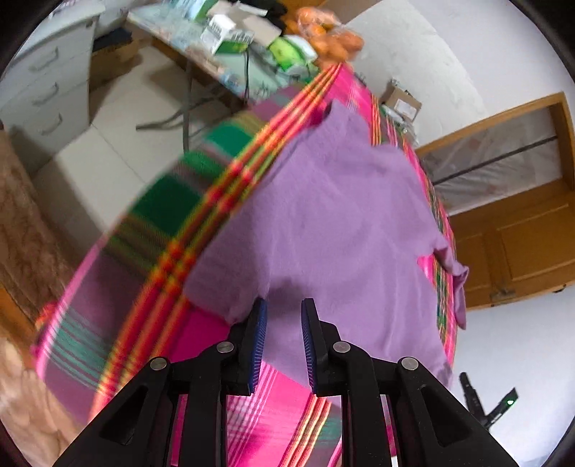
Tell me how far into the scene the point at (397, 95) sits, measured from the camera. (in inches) 36.4 in.
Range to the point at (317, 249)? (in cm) 16.5 cm.
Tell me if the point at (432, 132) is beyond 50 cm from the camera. Yes.
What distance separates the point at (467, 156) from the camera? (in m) 1.213 m.
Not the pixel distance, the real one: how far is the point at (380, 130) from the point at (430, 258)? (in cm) 28.7 cm.
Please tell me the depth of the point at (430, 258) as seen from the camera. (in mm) 389 mm.
